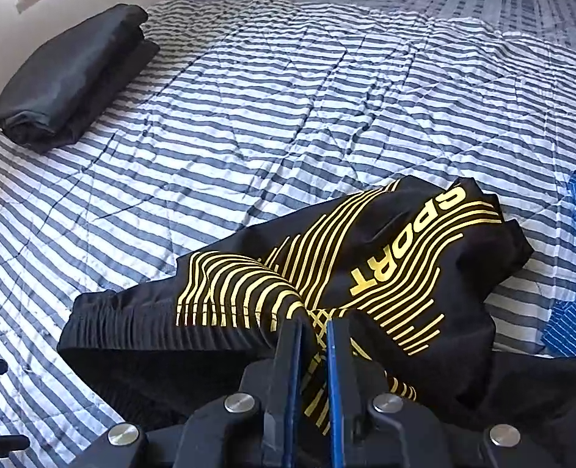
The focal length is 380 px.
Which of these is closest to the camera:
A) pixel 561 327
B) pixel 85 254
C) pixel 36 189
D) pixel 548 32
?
pixel 561 327

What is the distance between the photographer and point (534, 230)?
29.2 centimetres

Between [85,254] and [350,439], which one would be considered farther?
[85,254]

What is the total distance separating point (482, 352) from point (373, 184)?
197mm

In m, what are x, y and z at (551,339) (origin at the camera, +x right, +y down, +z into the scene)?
(0.202, 0.082, 0.229)

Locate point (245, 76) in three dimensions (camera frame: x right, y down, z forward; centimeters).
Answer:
(-6.5, -23.4, 52.1)

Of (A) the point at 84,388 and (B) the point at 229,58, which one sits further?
(B) the point at 229,58

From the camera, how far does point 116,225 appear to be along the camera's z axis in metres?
0.387

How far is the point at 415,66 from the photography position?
0.468 metres

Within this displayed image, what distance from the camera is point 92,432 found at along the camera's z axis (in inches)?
9.97

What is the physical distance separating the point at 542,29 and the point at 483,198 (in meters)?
0.628

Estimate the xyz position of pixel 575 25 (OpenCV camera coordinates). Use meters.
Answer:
(0.651, -0.483, 0.570)

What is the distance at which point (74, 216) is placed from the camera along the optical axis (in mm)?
405

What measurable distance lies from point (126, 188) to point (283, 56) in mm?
314

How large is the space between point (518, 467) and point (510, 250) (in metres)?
0.233

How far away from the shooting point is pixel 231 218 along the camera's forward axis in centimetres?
36.4

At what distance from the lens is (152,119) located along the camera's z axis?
0.492m

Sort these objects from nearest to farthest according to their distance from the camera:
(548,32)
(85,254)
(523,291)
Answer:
(523,291)
(85,254)
(548,32)

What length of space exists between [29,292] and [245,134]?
1.046ft

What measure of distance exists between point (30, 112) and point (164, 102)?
0.718 feet

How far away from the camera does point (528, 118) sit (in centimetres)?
37.7

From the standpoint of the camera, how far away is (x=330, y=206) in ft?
1.051

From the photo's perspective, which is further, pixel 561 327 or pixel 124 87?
pixel 124 87
